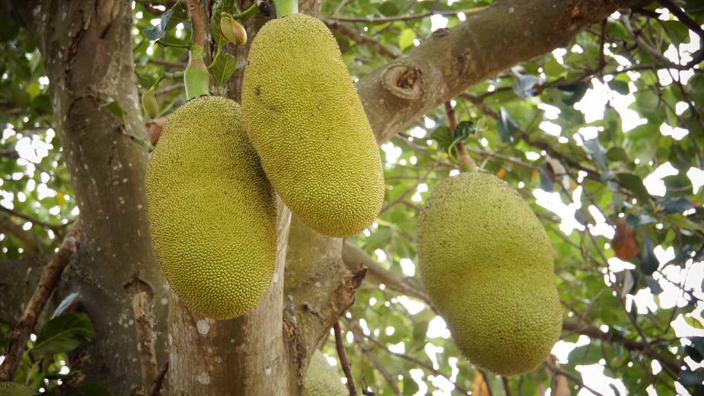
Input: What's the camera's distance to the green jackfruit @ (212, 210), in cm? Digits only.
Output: 134.6
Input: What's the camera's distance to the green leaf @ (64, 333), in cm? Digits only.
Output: 186.9
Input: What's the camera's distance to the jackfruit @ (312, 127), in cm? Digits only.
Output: 138.3
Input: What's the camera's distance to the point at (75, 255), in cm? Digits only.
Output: 203.9
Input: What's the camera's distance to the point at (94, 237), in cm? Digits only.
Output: 196.9
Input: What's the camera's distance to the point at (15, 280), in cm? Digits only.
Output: 222.8
